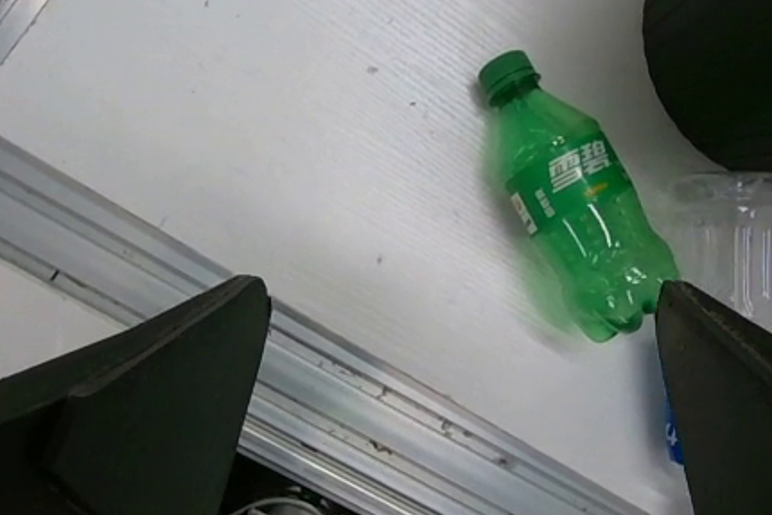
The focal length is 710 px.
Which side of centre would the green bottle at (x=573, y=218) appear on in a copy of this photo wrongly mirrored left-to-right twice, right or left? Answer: Right.
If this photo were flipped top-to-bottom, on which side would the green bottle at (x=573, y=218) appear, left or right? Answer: Right.
